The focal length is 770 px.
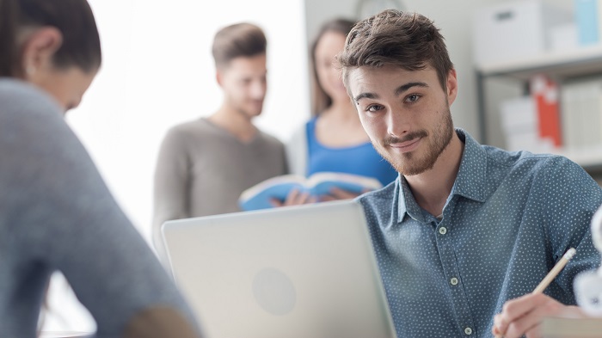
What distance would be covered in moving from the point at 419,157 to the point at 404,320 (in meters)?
0.29

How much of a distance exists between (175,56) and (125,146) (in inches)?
15.2

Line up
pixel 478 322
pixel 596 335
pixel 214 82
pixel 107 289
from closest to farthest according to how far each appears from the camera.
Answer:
pixel 107 289, pixel 596 335, pixel 478 322, pixel 214 82

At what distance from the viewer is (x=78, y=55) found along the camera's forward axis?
0.76 meters

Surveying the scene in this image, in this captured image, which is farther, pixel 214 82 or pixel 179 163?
pixel 214 82

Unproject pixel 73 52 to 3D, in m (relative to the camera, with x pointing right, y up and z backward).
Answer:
(-0.22, 0.11, -0.75)

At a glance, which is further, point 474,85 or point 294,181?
point 474,85

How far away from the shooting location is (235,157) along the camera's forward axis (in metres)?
2.49

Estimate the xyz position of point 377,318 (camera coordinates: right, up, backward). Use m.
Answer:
(0.11, -0.21, -1.11)

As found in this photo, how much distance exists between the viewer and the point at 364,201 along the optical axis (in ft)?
4.94

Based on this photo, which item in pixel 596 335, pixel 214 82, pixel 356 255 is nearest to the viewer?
pixel 596 335

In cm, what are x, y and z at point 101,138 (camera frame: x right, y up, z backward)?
(-68, 10, -264)

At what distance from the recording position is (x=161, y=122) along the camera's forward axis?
9.18ft

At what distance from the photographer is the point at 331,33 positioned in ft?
8.01

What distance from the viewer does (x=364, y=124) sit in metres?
1.47

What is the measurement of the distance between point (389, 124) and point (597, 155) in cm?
201

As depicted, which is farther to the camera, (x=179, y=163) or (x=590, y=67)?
(x=590, y=67)

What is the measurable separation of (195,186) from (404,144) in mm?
1141

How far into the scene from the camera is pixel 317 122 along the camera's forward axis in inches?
95.3

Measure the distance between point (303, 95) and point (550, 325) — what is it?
2391 millimetres

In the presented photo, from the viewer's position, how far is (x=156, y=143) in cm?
278

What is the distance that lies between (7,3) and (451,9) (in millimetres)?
3029

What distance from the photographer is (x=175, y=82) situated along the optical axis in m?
2.84
